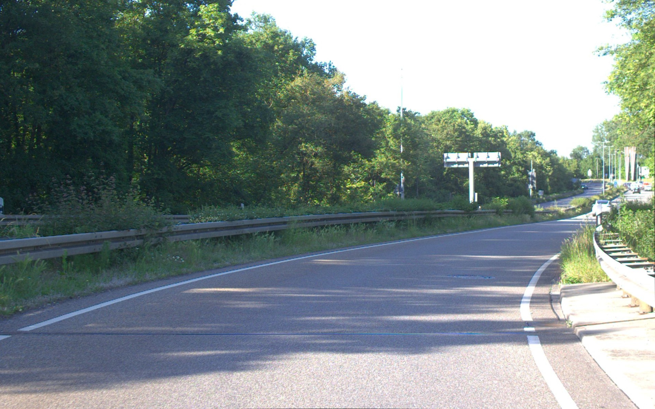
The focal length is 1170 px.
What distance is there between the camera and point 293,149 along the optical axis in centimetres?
6284

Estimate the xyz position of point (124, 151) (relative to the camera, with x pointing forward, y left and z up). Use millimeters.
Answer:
(44318, 7639, 1842)

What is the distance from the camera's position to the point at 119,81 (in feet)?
131

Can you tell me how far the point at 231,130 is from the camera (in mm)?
49319

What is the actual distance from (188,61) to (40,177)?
1037cm

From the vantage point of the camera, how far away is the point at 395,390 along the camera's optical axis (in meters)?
8.93

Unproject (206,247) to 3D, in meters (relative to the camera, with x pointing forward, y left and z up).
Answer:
(20.82, 2.12, -0.83)

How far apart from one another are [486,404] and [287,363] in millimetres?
2252

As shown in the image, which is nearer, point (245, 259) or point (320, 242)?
point (245, 259)

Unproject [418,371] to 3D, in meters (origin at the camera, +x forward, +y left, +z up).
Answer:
(9.96, -0.79, -1.45)

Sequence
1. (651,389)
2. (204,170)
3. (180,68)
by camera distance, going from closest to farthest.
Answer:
(651,389)
(180,68)
(204,170)

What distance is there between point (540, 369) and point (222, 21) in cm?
3809

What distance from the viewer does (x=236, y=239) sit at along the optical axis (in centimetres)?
2480

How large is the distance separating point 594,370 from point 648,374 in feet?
2.52

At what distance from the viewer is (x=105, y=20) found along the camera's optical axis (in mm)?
40383

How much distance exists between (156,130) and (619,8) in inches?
884

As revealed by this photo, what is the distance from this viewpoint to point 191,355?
34.3 feet

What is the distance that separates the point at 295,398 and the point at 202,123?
41.6m

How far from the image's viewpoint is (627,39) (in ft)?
115

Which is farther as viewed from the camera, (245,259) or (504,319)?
(245,259)

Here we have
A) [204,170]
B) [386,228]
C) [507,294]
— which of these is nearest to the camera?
[507,294]

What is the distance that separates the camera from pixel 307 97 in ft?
233

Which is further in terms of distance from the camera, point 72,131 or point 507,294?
point 72,131
